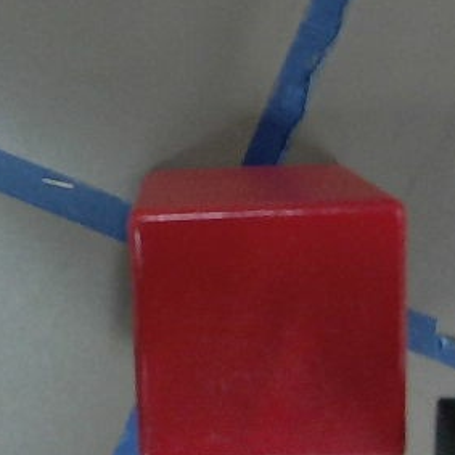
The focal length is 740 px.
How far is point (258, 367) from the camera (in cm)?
13.6
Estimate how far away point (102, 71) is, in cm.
17.8
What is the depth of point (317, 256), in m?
0.13
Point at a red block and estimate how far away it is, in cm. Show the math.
Pixel: (270, 269)
Endpoints: (135, 317), (404, 312)
Size in pixels = √((404 - 135)² + (317 - 312)²) = 269 px
Physical size ≈ 4.9 cm
Distance from the camera = focal length × physical size / size in pixels = 740 × 4.9 / 269 = 13.5 cm
